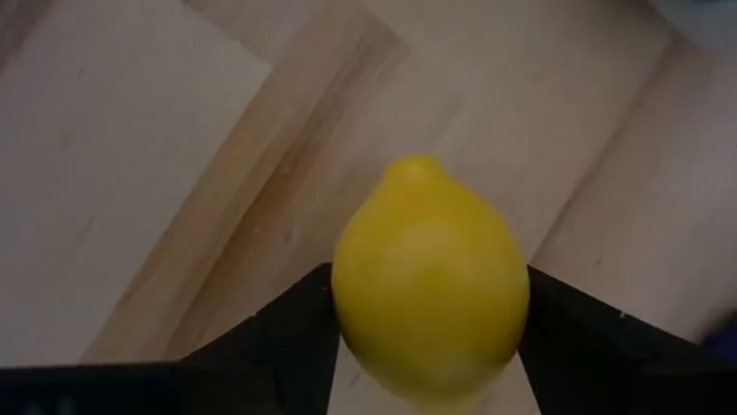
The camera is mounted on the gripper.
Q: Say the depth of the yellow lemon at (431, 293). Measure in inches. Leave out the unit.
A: 3
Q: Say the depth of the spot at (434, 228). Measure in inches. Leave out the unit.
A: 3
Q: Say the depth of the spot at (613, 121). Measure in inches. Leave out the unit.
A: 5
